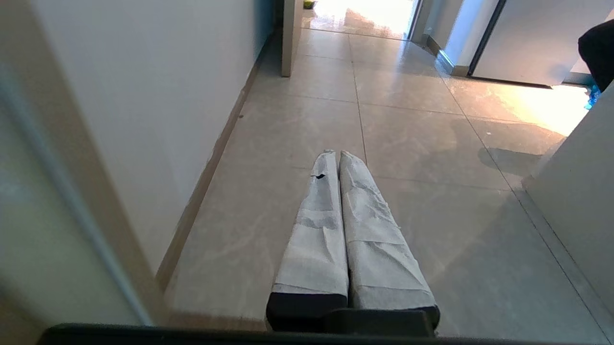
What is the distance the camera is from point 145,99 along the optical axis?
639 mm

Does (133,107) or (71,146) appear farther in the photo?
(133,107)

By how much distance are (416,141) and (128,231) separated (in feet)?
4.229

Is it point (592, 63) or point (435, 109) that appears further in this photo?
point (435, 109)

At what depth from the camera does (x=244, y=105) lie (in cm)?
157.8

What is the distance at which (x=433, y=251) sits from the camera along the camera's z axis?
1.007 metres

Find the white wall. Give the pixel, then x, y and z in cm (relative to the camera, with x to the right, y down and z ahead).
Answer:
(158, 96), at (-33.5, -18.2, 69.9)

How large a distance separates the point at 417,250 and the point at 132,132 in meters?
0.866

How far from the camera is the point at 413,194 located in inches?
47.36

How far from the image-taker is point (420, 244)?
1.025m

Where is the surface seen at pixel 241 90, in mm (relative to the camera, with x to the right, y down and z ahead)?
(-326, -430, 1541)

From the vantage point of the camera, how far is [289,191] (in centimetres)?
115.0

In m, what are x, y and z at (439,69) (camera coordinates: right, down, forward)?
(0.946, -0.776, 2.226)

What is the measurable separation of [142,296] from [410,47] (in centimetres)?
257.5

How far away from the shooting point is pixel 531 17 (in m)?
1.865

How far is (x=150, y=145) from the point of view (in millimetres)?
687

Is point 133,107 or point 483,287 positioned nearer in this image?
point 133,107

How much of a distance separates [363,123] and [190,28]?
952 millimetres
